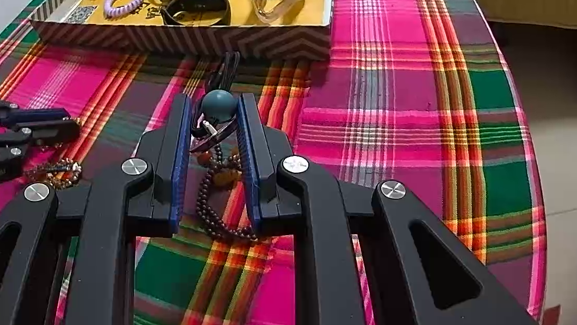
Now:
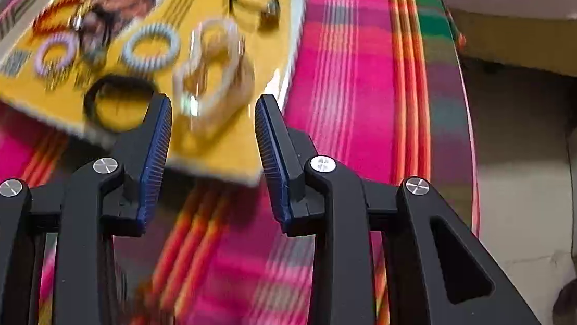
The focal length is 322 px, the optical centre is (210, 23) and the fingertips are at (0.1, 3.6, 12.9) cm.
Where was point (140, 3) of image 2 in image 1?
out of view
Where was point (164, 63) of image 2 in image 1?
out of view
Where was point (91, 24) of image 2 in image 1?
out of view
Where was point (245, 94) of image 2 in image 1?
out of view
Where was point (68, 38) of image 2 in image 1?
out of view
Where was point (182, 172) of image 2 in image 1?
[258, 57]
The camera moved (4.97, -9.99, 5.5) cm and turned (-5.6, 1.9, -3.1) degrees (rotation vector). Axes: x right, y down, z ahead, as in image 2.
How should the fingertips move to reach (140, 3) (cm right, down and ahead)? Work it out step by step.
Match in image 1: out of view, so can't triangulate
Estimated depth: about 34.5 cm
Right of the camera = (x - centre x) * depth / focal length = (140 - 210) * 34.5 / 322 = -7.5 cm
Down from the camera = (y - centre y) * depth / focal length = (3 - 23) * 34.5 / 322 = -2.1 cm
Offset = (right, down, depth) - fingertips = (-7.5, -2.1, 34.5) - (0.1, 3.6, 12.9) = (-7.6, -5.7, 21.6) cm
Between the fingers? no
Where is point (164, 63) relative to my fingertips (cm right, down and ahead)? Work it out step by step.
Match in image 1: out of view, so can't triangulate
Estimated depth: about 26.7 cm
Right of the camera = (x - centre x) * depth / focal length = (164 - 210) * 26.7 / 322 = -3.8 cm
Down from the camera = (y - centre y) * depth / focal length = (63 - 23) * 26.7 / 322 = 3.3 cm
Offset = (right, down, depth) - fingertips = (-3.8, 3.3, 26.7) - (0.1, 3.6, 12.9) = (-3.9, -0.3, 13.8) cm
Between the fingers? no
